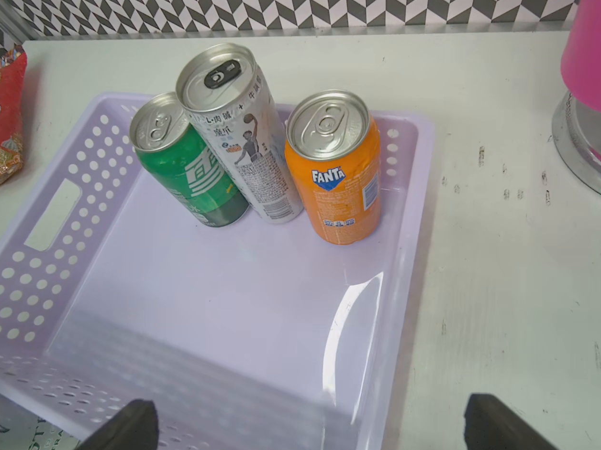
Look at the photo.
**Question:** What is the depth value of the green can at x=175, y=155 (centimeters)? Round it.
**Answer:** About 24 centimeters.

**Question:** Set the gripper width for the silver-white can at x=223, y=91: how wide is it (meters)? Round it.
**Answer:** About 0.05 meters.

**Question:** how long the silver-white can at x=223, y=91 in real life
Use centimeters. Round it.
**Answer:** About 15 centimeters.

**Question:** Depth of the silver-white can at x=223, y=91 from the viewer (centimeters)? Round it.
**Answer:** About 20 centimeters.

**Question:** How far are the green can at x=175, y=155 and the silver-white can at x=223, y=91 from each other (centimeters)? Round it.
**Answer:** About 7 centimeters.

